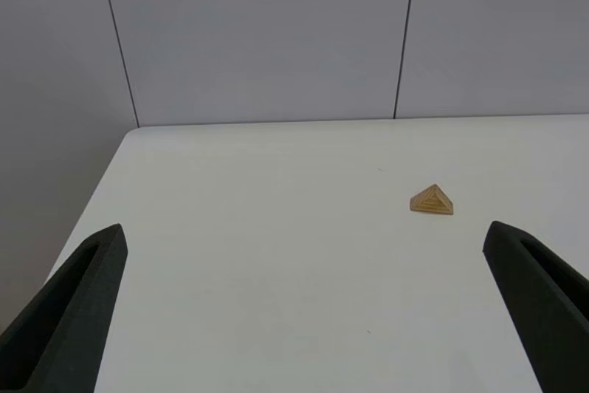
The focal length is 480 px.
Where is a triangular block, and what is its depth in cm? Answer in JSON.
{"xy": [431, 200], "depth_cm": 54.0}
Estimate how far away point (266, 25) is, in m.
0.633
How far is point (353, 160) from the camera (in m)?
0.633
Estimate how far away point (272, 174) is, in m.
0.611
